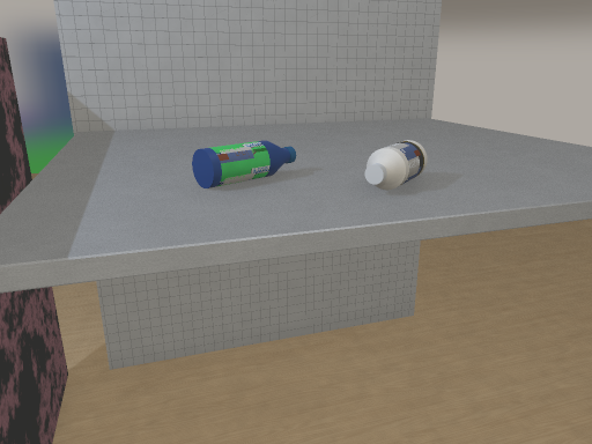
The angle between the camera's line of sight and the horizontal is 18 degrees.
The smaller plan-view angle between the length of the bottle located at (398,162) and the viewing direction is 33 degrees.
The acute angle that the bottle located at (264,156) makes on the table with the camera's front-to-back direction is 47 degrees.
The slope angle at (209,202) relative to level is 0 degrees.
